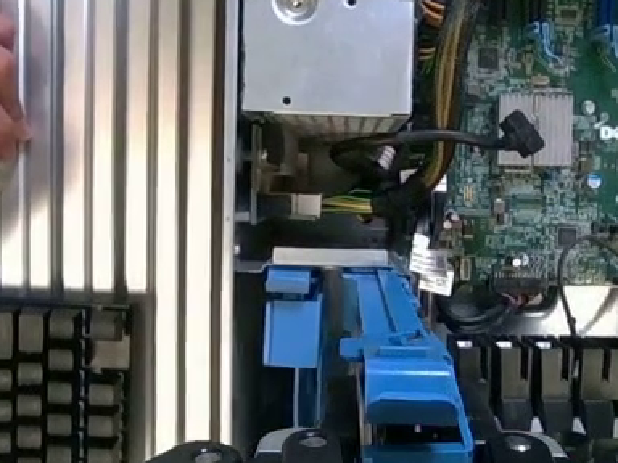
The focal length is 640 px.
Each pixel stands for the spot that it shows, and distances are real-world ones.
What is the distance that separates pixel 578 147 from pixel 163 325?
0.283 meters

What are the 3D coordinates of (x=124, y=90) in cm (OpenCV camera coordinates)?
(-11.7, -9.0, 41.0)

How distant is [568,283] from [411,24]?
0.223 meters

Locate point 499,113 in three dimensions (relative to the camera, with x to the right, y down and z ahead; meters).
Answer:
(0.112, -0.070, 0.365)

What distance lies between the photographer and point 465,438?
11.3cm

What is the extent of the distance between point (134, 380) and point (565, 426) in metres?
0.264

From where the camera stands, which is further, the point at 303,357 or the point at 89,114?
the point at 89,114

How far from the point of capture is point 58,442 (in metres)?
0.390

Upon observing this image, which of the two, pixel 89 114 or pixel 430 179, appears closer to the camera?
pixel 430 179

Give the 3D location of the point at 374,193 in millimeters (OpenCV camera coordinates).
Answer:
(33, -19, 317)

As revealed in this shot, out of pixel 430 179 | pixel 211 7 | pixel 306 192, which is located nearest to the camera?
pixel 430 179

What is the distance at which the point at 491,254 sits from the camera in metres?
0.382

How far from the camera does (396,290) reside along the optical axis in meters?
0.188

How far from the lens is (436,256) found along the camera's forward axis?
0.321 metres

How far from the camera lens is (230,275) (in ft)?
0.772

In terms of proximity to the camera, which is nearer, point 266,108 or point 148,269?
point 266,108

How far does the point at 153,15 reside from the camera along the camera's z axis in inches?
15.91

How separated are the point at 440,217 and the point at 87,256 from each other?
23.1cm

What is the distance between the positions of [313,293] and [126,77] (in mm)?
230

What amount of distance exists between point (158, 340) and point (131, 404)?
0.044 metres

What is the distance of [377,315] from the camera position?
0.543 ft

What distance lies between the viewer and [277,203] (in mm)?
273

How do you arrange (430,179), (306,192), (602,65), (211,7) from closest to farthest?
(430,179)
(306,192)
(602,65)
(211,7)
